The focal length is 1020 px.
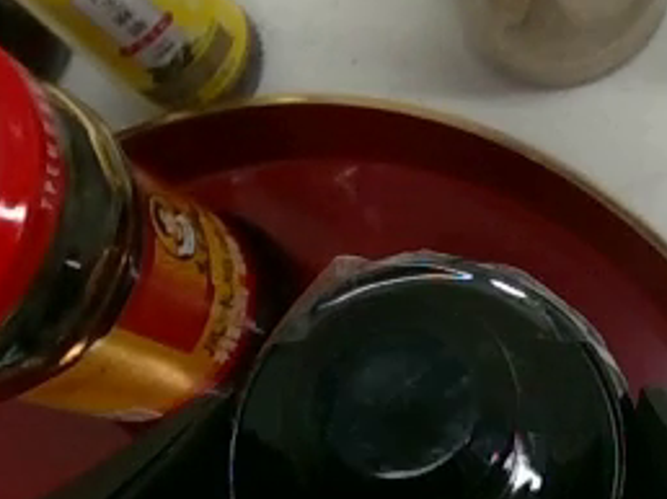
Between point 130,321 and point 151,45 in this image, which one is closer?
point 130,321

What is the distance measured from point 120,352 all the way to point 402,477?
0.10 meters

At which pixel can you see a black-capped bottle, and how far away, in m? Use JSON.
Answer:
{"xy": [430, 495], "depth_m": 0.122}

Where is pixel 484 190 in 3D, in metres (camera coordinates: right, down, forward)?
(0.044, -0.017, 0.289)

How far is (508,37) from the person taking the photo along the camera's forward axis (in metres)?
0.28

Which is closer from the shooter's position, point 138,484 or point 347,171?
point 138,484

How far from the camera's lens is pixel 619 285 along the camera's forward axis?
10.59 inches

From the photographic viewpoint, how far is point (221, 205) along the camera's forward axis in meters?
0.32

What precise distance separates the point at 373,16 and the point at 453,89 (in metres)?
0.04

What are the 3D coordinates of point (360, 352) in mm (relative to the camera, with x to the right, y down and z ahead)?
(4, 14, 133)

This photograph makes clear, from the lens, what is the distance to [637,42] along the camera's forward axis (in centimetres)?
28.1

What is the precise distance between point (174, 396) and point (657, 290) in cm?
12.4

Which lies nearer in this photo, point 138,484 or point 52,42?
point 138,484

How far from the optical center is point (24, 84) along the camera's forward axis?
0.601 feet

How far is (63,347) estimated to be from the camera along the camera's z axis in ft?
0.64

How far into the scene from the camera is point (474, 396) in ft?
0.41

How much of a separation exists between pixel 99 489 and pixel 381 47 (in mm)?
229

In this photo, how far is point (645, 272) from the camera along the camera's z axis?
0.26 m
